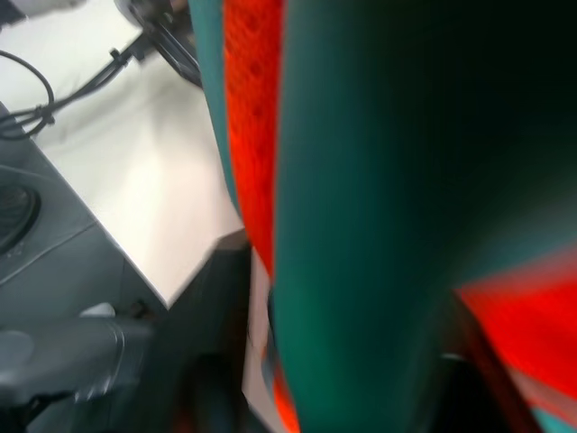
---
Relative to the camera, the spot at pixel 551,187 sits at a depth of 3.0 inches.
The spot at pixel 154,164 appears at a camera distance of 12.0 inches.
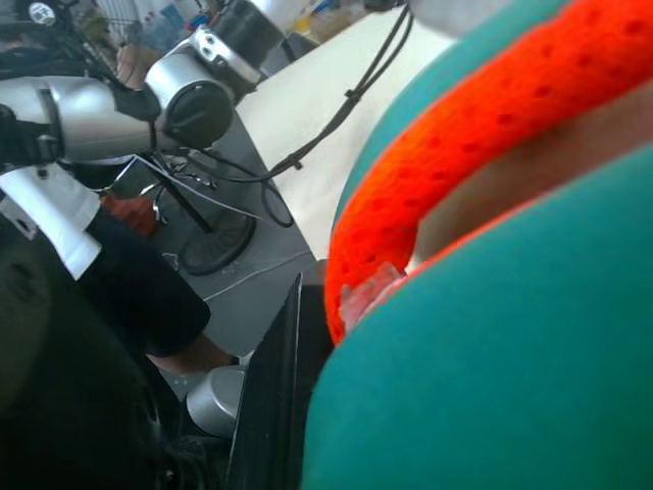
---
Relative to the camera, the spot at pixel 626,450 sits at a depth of 1.8 inches.
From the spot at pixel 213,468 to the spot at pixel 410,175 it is 16.1 inches.
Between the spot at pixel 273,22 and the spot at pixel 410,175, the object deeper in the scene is the spot at pixel 273,22.
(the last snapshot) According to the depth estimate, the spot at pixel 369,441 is 2.1 inches from the camera.
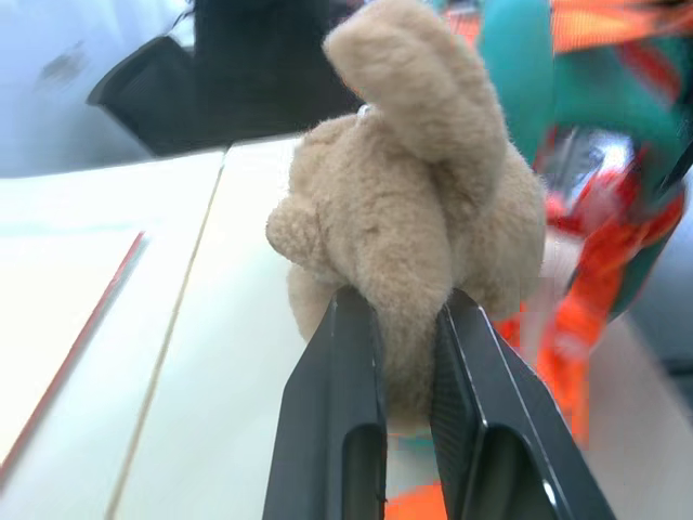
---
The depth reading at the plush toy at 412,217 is 3.0 inches.
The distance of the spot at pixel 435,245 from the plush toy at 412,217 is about 0.3 inches.
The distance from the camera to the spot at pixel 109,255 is 17.3 inches.
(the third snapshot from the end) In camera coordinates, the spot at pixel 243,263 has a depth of 3.0 inches.
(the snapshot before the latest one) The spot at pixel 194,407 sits 18.0 inches from the camera.
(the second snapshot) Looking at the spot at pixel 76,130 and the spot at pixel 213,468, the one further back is the spot at pixel 213,468.
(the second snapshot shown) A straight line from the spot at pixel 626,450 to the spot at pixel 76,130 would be 14.3 inches long.
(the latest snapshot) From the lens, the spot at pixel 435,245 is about 3.1 inches away.
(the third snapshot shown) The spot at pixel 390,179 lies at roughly 3.1 inches from the camera.
